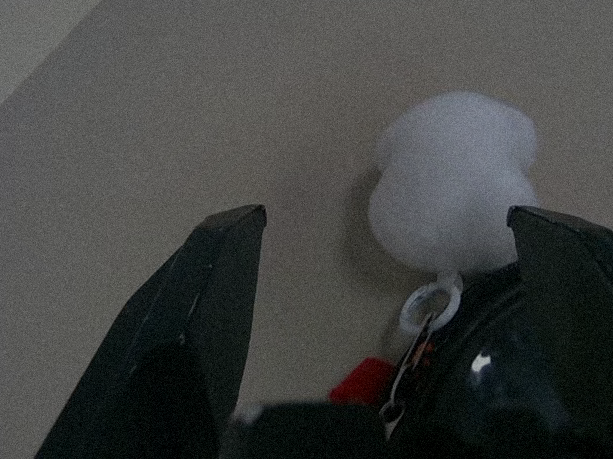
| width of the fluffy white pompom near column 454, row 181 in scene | 49 mm |
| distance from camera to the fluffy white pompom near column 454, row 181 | 140 mm |
